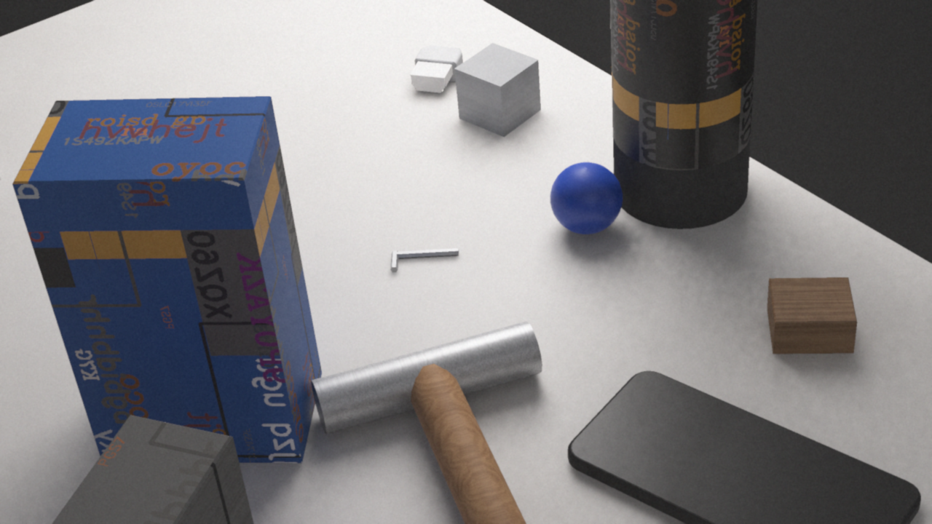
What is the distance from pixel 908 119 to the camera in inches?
81.01

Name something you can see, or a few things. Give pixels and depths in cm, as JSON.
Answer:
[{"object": "hammer", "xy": [441, 408], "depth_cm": 71.2}, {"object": "block", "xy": [811, 315], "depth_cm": 74.8}]

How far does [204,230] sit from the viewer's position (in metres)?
0.640

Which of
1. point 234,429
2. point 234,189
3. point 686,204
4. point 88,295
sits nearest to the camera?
point 234,189

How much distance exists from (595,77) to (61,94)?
35.0 centimetres

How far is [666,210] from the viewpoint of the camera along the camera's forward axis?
83.8cm

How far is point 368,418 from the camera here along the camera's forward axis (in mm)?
733

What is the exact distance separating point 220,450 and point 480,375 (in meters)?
0.265

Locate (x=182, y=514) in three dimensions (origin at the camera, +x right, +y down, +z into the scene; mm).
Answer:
(-87, 78, 470)

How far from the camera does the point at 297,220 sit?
2.878 ft

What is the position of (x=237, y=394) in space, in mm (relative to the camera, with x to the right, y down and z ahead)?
(-105, 61, 699)

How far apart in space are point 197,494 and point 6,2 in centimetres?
220.1

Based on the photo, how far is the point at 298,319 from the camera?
0.719m

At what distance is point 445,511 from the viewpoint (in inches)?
27.39

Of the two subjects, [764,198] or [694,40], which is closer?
[694,40]

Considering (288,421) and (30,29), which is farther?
(30,29)

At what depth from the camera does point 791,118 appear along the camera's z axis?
6.824 ft

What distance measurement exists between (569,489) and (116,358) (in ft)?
0.705
